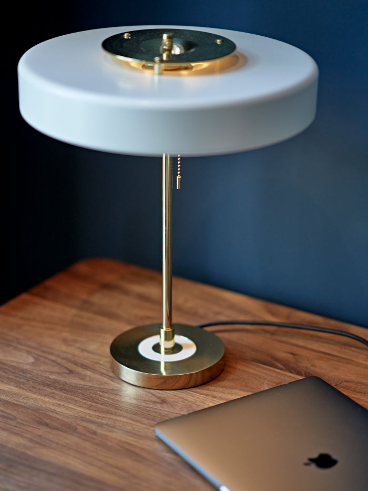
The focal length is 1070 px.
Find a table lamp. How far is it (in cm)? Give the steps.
Position in the image: (168, 123)
Endpoints: (165, 26), (171, 386)
Size in the image = √((171 - 165)² + (386 - 26)²) = 360 px
Real size ≈ 40.3 cm
Distance = focal length · real size / size in the image = 1070 · 40.3 / 360 = 119.8 cm
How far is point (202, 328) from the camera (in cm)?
151.5
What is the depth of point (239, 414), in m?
1.316
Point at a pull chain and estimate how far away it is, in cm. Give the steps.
Position in the image: (179, 174)
Endpoints: (178, 189), (179, 153)
Size in the image = √((179 - 178)² + (189 - 153)²) = 36 px
Real size ≈ 4.4 cm
Distance = focal length · real size / size in the image = 1070 · 4.4 / 36 = 130.8 cm
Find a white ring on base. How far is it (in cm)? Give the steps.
Position in the image: (173, 357)
Endpoints: (138, 349), (196, 349)
Size in the image = 196 - 138 = 58 px
Real size ≈ 7.8 cm
Distance = focal length · real size / size in the image = 1070 · 7.8 / 58 = 143.9 cm
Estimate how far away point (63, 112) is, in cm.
115.3
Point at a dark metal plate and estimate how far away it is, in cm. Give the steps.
Position in the image: (181, 50)
Endpoints: (102, 44), (235, 47)
Size in the image = √((235 - 102)² + (47 - 44)²) = 133 px
Real size ≈ 15.7 cm
Distance = focal length · real size / size in the image = 1070 · 15.7 / 133 = 126.3 cm
